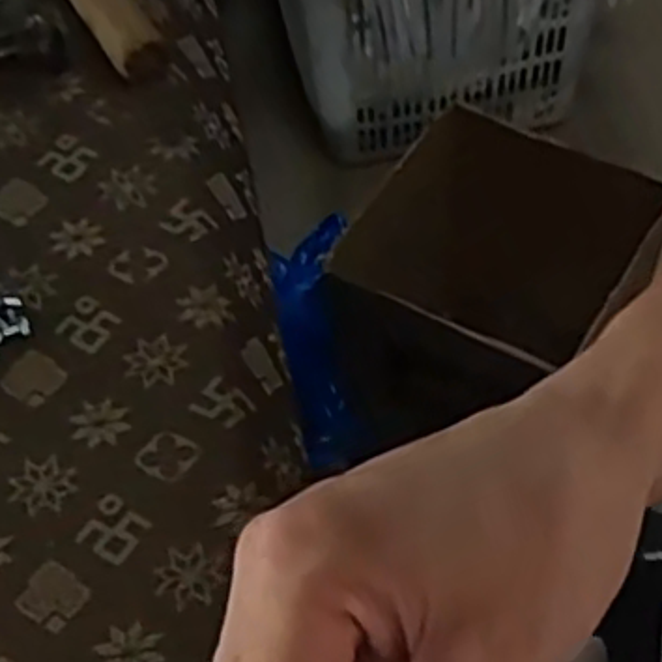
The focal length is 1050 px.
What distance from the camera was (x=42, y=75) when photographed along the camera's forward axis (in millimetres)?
503

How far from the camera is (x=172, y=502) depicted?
374 mm

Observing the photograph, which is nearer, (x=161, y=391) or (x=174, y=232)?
(x=161, y=391)

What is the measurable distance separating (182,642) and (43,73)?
11.07 inches

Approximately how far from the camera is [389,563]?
0.700ft

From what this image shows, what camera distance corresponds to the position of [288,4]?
4.167 ft

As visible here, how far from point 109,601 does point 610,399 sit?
0.625 ft

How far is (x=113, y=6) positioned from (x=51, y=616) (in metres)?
0.278

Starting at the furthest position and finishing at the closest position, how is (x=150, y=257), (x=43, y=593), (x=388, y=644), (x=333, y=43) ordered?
(x=333, y=43) > (x=150, y=257) > (x=43, y=593) > (x=388, y=644)

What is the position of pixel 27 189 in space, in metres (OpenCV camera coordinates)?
(-0.127, -0.057, 0.467)

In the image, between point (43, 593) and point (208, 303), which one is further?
point (208, 303)

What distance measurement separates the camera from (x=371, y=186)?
1.523 m

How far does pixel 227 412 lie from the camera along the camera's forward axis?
396 mm

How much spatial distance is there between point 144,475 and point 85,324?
0.075 meters

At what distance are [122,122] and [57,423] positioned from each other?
0.502ft

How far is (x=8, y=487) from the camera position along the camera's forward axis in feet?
1.258

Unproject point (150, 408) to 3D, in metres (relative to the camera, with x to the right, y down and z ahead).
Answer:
(-0.068, 0.030, 0.401)

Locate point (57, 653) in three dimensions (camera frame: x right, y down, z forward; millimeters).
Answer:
(-91, 107, 343)

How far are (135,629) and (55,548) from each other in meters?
0.044

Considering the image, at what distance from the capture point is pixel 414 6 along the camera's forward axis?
1.270 meters

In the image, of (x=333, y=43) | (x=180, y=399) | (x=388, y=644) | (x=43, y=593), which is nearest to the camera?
(x=388, y=644)

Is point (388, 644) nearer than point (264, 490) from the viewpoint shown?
Yes

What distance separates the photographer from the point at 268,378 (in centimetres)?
42.6
